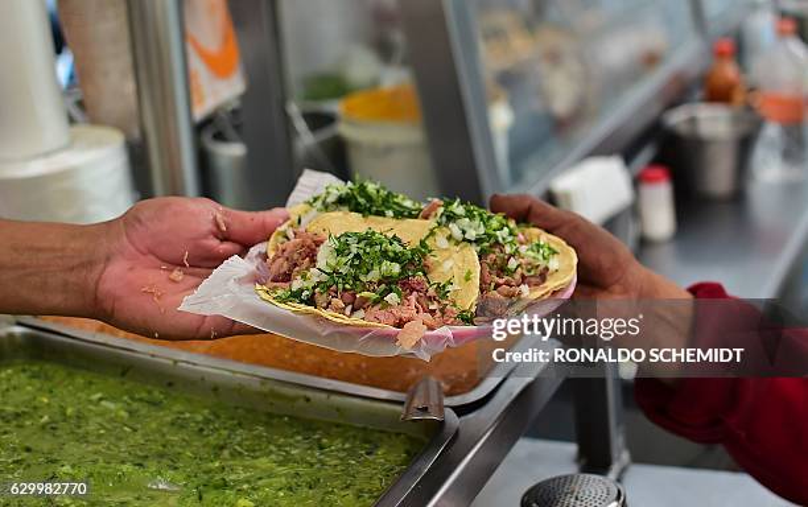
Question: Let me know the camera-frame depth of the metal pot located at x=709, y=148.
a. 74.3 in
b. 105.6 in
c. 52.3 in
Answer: b.

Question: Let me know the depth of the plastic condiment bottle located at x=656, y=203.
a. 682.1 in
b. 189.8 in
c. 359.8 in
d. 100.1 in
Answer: d.

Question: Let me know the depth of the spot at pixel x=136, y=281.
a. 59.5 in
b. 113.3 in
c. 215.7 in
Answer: a.

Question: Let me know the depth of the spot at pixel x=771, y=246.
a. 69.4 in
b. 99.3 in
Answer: b.

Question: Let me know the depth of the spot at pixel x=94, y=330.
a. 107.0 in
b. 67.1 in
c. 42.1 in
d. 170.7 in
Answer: b.

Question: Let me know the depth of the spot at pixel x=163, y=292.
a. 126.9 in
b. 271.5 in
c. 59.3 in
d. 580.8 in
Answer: c.

